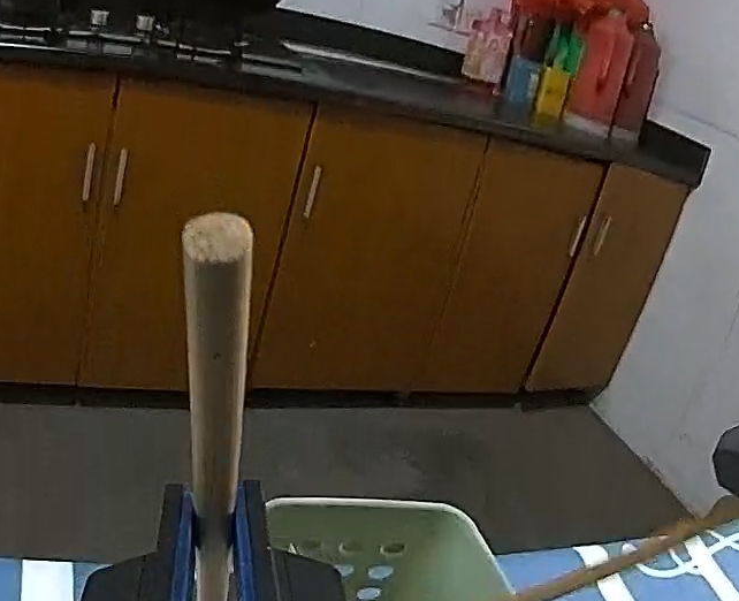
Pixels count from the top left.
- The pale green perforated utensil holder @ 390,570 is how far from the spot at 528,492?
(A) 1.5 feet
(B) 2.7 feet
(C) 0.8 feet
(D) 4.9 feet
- (D)
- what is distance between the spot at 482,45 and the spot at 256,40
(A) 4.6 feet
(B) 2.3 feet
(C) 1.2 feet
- (B)
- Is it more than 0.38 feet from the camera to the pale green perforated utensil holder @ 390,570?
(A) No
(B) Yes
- (B)
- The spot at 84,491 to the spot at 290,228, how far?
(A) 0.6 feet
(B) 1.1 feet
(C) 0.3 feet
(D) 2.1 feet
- (D)
